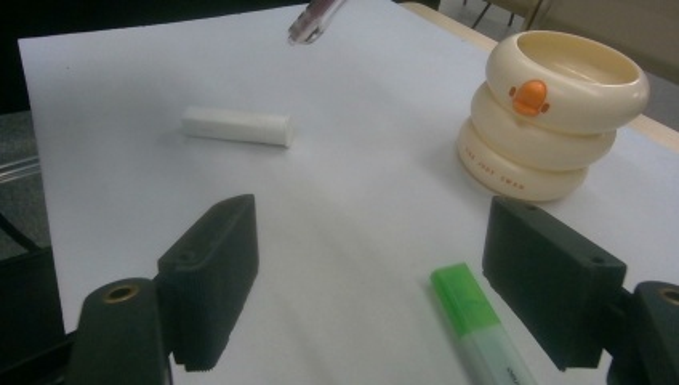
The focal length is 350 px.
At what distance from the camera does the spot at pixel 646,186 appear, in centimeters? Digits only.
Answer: 30.1
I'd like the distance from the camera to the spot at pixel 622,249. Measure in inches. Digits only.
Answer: 9.8
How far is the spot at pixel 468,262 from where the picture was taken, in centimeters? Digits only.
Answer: 23.1
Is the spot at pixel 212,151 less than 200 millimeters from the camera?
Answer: No.
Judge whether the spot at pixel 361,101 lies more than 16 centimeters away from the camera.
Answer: Yes.
